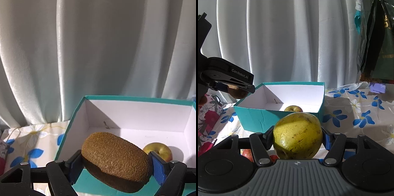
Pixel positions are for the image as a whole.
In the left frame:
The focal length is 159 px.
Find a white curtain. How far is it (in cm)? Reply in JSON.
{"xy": [94, 40], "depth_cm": 35.5}
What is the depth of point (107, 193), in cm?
28.3
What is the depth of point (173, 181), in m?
0.07
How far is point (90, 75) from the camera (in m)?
0.42
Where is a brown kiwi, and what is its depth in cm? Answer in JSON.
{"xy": [115, 158], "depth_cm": 12.0}
